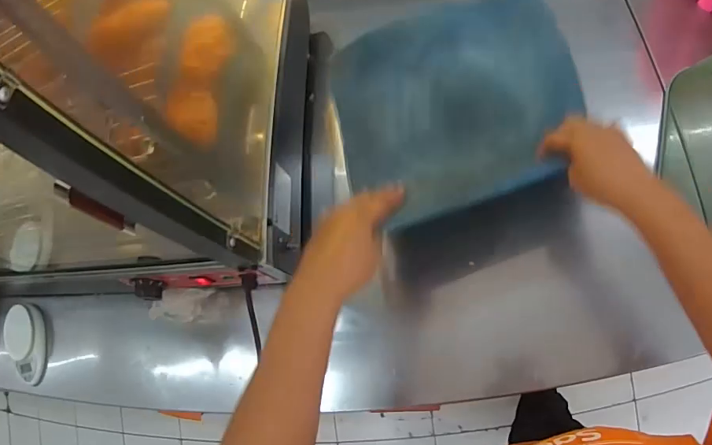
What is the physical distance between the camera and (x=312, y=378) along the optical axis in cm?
38.7

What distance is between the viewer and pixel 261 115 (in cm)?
58.3

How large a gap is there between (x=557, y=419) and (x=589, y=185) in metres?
0.919

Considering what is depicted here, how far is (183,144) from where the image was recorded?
17.21 inches

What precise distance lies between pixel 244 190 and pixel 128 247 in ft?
1.227

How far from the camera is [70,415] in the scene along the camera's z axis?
5.686 ft

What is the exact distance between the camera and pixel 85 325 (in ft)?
4.630

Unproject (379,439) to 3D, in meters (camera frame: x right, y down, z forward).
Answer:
(0.052, 0.651, 1.349)

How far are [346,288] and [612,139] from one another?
0.286m

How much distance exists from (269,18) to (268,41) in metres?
0.040

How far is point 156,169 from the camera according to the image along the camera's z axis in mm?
409

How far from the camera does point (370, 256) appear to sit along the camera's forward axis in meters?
0.462

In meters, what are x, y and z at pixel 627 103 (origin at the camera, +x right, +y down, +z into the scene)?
(0.398, -0.176, 0.619)

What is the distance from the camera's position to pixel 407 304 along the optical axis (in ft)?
2.361

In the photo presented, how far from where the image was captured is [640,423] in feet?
3.639

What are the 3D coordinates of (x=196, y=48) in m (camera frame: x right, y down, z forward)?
(-0.195, -0.199, 0.525)
